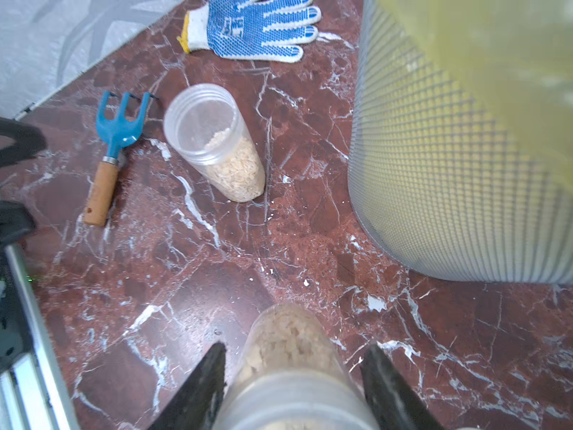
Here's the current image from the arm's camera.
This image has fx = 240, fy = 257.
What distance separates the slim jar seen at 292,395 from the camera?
Around 6.1 centimeters.
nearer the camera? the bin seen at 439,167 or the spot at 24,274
The bin seen at 439,167 is nearer.
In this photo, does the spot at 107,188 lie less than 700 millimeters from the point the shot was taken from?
yes
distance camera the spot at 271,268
The spot at 271,268 sits about 28.7 centimeters away.
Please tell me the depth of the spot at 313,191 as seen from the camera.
Somewhere near 30.4 centimeters.
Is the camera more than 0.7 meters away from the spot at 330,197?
no
